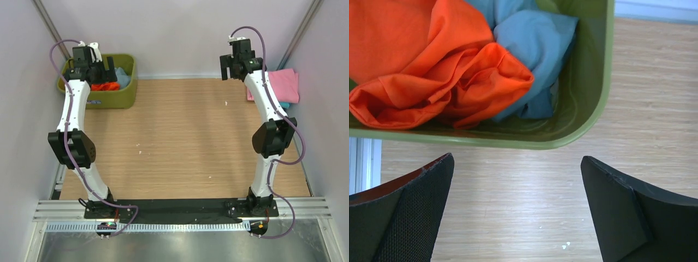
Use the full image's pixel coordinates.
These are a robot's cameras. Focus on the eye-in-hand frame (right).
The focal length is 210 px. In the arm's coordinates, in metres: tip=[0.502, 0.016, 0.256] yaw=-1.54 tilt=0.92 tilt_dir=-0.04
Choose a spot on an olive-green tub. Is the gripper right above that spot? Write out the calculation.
Olive-green tub: at (589, 121)
Spot straight below the gripper: (507, 147)
Error right in the picture ~ 0.077 m
Error up in the picture ~ 0.032 m
Picture right, in the arm's axes = (cos(yaw), sin(yaw)) = (cos(-1.54), sin(-1.54)) = (0.031, -1.000)
Picture up, in the arm's axes = (-sin(yaw), cos(yaw)) = (1.000, 0.031)
Move = error right * picture right + error up * picture up = 0.077 * (0.031, -1.000) + 0.032 * (1.000, 0.031) = (0.034, -0.076) m
Goal = tip + move = (0.502, 0.016) + (0.034, -0.076) = (0.536, -0.060) m
Distance to move = sqrt(0.034**2 + (-0.076)**2) = 0.083 m
Lined up (within 0.02 m)? 0.083 >= 0.02, so no
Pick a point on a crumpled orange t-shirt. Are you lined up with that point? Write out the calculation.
Crumpled orange t-shirt: at (431, 65)
Spot straight below the gripper: (507, 147)
Error right in the picture ~ -0.097 m
Error up in the picture ~ 0.103 m
Picture right, in the arm's axes = (cos(yaw), sin(yaw)) = (cos(-1.54), sin(-1.54)) = (0.031, -1.000)
Picture up, in the arm's axes = (-sin(yaw), cos(yaw)) = (1.000, 0.031)
Move = error right * picture right + error up * picture up = -0.097 * (0.031, -1.000) + 0.103 * (1.000, 0.031) = (0.100, 0.100) m
Goal = tip + move = (0.502, 0.016) + (0.100, 0.100) = (0.602, 0.116) m
Distance to move = sqrt(0.100**2 + 0.100**2) = 0.141 m
Lined up (within 0.02 m)? 0.141 >= 0.02, so no
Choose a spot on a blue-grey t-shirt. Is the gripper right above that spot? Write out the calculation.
Blue-grey t-shirt: at (534, 38)
Spot straight below the gripper: (507, 147)
Error right in the picture ~ 0.030 m
Error up in the picture ~ 0.144 m
Picture right, in the arm's axes = (cos(yaw), sin(yaw)) = (cos(-1.54), sin(-1.54)) = (0.031, -1.000)
Picture up, in the arm's axes = (-sin(yaw), cos(yaw)) = (1.000, 0.031)
Move = error right * picture right + error up * picture up = 0.030 * (0.031, -1.000) + 0.144 * (1.000, 0.031) = (0.145, -0.026) m
Goal = tip + move = (0.502, 0.016) + (0.145, -0.026) = (0.647, -0.010) m
Distance to move = sqrt(0.145**2 + (-0.026)**2) = 0.147 m
Lined up (within 0.02 m)? 0.147 >= 0.02, so no
